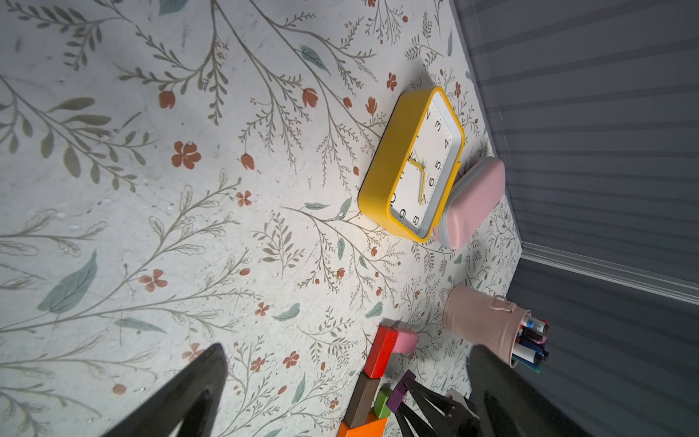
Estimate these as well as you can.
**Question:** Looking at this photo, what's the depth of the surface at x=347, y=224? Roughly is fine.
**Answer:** 0.26 m

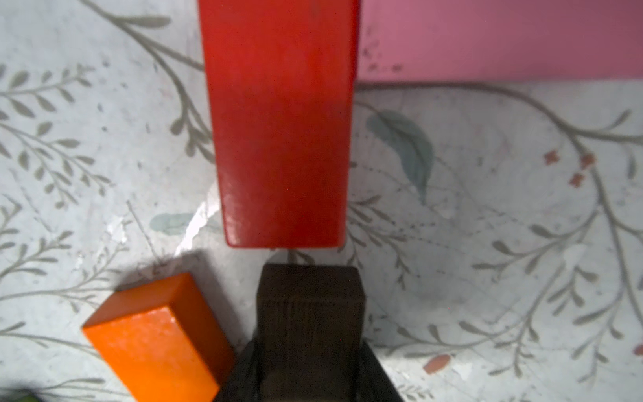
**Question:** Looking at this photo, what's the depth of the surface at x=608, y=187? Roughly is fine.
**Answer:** 0.08 m

